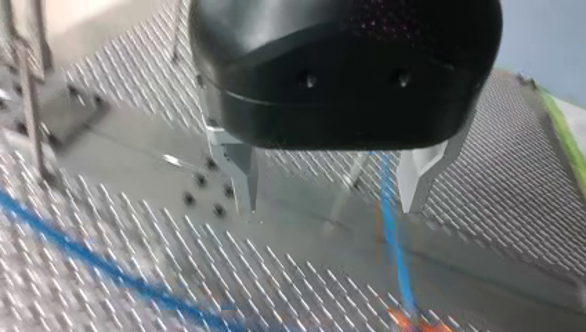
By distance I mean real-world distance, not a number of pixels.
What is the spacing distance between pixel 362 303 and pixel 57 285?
0.248 metres

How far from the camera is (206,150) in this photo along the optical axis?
470 mm

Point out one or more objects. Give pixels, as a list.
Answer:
- blue cable (391, 228)

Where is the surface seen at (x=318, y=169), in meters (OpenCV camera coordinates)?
(0.025, -0.012, 0.507)

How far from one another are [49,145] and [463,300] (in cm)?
43.0

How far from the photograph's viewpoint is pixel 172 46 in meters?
0.590

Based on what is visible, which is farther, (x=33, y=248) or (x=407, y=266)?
(x=407, y=266)

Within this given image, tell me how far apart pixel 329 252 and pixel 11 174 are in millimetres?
294

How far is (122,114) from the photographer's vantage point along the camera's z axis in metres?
0.471

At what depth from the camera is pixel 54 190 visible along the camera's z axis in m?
0.368

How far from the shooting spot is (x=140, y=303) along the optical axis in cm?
31.6

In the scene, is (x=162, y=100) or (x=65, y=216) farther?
(x=162, y=100)

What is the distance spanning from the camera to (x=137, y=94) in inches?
19.91

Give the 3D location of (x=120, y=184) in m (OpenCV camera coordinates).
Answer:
(-0.166, 0.005, 0.395)

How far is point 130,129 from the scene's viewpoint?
0.456 m

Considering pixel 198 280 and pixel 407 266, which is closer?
pixel 198 280

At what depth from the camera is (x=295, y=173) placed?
1.601ft

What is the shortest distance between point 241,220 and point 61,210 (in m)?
0.154
